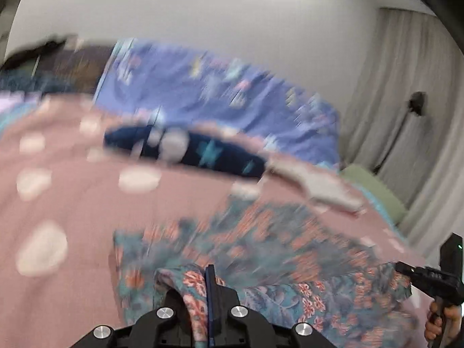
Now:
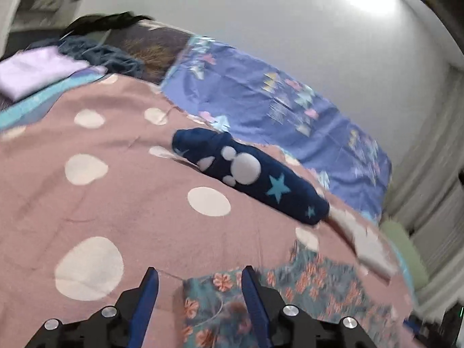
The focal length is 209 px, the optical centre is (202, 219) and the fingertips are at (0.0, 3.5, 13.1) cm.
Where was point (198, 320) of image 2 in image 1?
[124, 264]
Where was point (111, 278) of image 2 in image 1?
[59, 255]
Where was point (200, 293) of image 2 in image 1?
[124, 243]
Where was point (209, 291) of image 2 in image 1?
[135, 242]
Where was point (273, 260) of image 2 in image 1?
[205, 212]
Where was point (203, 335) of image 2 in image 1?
[131, 277]
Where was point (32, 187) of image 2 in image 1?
out of view
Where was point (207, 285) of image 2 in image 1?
[133, 238]
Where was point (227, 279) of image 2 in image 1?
[156, 234]
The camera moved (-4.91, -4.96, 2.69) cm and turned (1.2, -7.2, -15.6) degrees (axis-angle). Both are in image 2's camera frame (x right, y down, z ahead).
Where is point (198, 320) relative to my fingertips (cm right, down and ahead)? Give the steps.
In image 1: (124, 264)
Lens distortion: too large to triangulate
Estimated depth ≈ 15.5 cm
Right of the camera ≈ -0.3 cm
Down from the camera ≈ 8.2 cm
Offset = (right, down, depth) - fingertips = (-0.3, 8.2, 15.5) - (0.0, 3.5, 13.1) = (-0.3, 4.7, 2.4) cm
If I closed now, would that point be between the fingertips? no
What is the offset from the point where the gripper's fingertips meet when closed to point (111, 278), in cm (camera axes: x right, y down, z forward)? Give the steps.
In image 1: (59, 255)
Lens distortion: too large to triangulate
Estimated depth ≈ 16.7 cm
Right of the camera ≈ -8.1 cm
Down from the camera ≈ 5.3 cm
Offset = (right, down, depth) - fingertips = (-8.1, 5.3, 16.7) - (0.0, 3.5, 13.1) = (-8.1, 1.8, 3.6) cm
If I closed now, would that point be between the fingertips? no
